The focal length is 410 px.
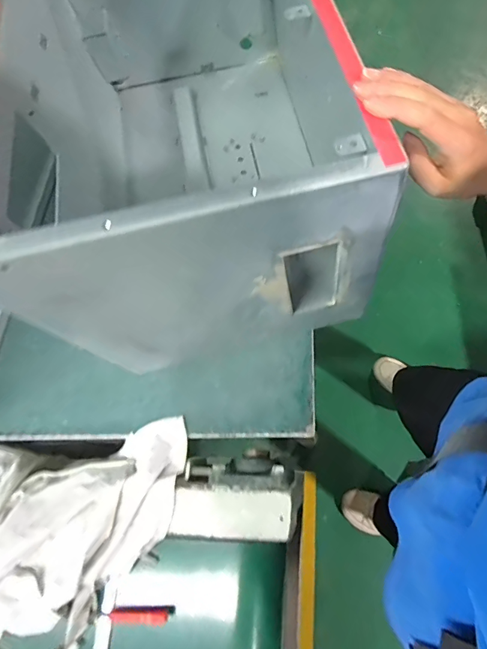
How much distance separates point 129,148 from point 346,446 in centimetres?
96.3

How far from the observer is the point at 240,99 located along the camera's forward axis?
2.240ft

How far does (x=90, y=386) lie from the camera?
1.911ft

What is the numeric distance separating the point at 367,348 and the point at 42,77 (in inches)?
40.60

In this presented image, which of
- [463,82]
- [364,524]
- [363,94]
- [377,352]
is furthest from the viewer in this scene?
[463,82]

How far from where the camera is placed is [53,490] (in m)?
0.510

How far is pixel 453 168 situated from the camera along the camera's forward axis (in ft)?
0.878

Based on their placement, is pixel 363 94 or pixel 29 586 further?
pixel 29 586

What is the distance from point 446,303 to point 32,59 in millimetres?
1198

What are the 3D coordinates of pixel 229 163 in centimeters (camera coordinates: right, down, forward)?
(-2.2, -26.6, 64.6)

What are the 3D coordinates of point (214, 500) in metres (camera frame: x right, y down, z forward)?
(-0.026, 0.185, 0.490)

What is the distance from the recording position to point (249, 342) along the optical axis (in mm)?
534

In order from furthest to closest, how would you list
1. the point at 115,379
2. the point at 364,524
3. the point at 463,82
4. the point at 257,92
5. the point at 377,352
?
the point at 463,82 > the point at 377,352 > the point at 364,524 > the point at 257,92 > the point at 115,379

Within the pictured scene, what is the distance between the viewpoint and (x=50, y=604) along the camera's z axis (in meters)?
0.471

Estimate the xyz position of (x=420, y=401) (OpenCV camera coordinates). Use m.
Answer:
(0.282, 0.119, 0.640)

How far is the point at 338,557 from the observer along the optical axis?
3.625 ft

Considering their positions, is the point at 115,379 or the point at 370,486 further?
the point at 370,486

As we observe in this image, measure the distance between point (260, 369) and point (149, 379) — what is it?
14.0 centimetres

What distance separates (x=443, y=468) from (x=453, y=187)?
0.268 meters

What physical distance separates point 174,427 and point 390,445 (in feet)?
2.683

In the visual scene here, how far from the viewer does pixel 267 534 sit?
0.469 m

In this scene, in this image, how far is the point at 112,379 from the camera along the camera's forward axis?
57.3cm
